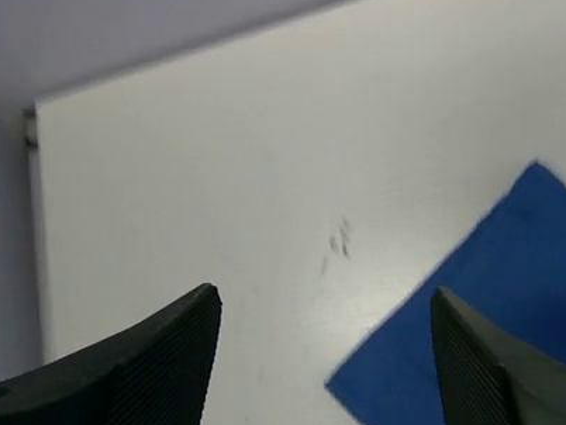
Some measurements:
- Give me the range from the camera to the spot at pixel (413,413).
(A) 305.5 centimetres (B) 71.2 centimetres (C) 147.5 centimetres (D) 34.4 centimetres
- (D) 34.4 centimetres
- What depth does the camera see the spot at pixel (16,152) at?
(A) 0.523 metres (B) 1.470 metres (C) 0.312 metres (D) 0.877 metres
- (A) 0.523 metres
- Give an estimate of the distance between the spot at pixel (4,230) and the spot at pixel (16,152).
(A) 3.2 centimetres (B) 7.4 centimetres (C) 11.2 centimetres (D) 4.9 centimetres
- (B) 7.4 centimetres
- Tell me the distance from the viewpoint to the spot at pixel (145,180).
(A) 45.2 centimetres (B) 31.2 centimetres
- (A) 45.2 centimetres
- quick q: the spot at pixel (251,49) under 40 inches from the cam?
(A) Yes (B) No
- (A) Yes
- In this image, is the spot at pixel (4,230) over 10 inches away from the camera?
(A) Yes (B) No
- (A) Yes
